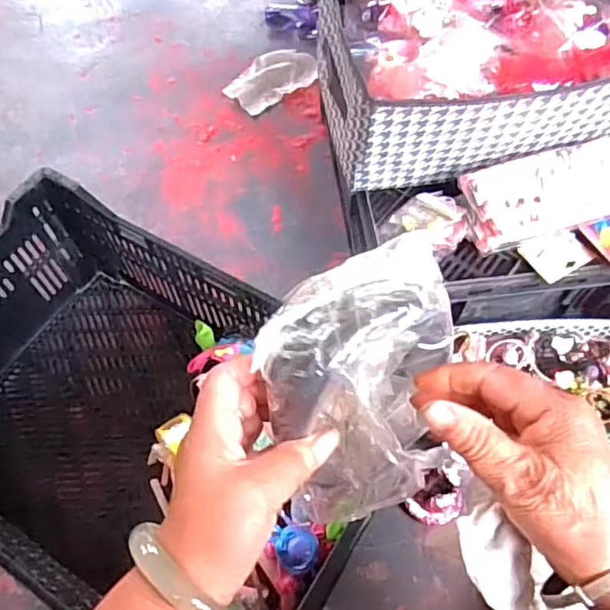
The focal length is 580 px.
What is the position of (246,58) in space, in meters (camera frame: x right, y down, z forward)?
(-0.128, -0.544, 1.275)

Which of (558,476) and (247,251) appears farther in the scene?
(247,251)

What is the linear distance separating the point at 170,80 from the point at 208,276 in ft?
2.287

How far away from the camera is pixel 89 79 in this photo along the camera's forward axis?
49.42 inches

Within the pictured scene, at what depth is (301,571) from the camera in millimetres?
603

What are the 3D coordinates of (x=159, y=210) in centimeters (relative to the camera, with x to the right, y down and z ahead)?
(-26.3, -17.1, 104.5)

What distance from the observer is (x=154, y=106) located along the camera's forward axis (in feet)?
3.938

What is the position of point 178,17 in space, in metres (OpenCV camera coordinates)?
(-0.300, -0.682, 1.371)

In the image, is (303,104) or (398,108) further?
(303,104)

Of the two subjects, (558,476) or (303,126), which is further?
(303,126)

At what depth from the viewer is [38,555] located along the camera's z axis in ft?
2.152

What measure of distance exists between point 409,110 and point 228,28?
0.846 m

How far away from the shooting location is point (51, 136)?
3.819 feet

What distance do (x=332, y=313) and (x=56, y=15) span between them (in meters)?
1.409

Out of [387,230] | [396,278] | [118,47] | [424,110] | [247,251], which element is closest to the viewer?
[396,278]

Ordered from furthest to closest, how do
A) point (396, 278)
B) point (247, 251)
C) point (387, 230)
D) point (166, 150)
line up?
1. point (166, 150)
2. point (247, 251)
3. point (387, 230)
4. point (396, 278)

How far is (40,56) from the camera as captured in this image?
4.248 feet

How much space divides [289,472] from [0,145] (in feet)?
3.660

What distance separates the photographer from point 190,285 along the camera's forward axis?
0.795 meters

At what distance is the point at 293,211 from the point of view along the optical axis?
3.454ft

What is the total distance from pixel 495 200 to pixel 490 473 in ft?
1.658

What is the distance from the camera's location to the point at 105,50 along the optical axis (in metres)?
1.305

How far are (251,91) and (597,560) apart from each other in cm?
112.9
